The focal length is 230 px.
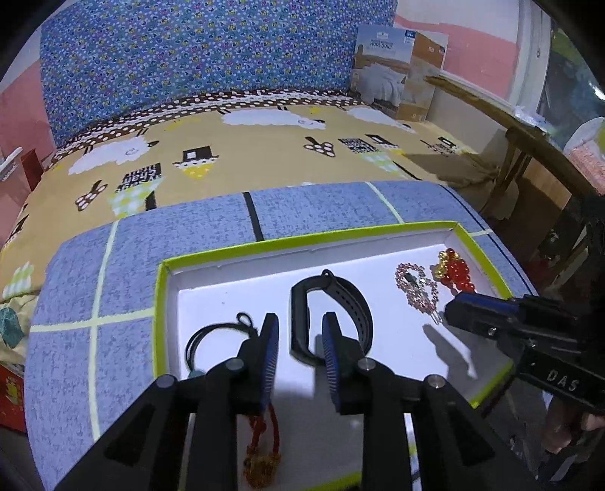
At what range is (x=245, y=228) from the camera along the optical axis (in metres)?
0.208

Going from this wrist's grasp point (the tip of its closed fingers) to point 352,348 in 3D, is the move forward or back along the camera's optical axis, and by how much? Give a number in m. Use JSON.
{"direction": "back", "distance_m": 0.040}

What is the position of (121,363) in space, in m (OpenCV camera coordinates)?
(-0.124, 0.073, 0.115)

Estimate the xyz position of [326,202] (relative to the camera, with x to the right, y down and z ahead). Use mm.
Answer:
(30, -61, 244)

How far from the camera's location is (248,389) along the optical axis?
0.227 feet

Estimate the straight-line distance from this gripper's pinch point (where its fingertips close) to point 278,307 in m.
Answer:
0.033

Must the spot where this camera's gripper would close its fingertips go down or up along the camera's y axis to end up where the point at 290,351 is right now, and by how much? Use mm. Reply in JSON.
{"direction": "down", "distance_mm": 24}

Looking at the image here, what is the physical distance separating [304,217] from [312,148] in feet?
1.228

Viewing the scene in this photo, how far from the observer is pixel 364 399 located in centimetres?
6.5

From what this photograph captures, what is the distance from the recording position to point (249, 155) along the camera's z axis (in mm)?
465

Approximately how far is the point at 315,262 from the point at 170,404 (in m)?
0.146

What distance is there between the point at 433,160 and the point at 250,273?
69.4cm

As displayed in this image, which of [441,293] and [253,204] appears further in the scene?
[253,204]

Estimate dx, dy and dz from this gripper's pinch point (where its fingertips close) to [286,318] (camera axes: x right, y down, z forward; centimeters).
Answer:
(-0.9, 0.6, 2.4)

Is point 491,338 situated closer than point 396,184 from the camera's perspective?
Yes

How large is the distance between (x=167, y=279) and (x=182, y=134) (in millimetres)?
610

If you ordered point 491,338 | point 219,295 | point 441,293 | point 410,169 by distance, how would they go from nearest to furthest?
point 491,338 < point 219,295 < point 441,293 < point 410,169

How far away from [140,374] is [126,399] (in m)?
0.022

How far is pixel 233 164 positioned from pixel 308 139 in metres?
0.242

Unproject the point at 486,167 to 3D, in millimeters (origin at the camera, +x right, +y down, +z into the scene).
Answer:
(748, -367, 647)

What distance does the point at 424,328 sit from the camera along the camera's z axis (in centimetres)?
15.8

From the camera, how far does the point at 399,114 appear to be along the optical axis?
0.912 metres

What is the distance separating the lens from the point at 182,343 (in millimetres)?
133

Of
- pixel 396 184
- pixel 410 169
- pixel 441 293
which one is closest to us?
pixel 441 293

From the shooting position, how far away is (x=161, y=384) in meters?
0.061

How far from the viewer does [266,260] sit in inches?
6.55

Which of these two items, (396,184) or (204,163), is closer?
(396,184)
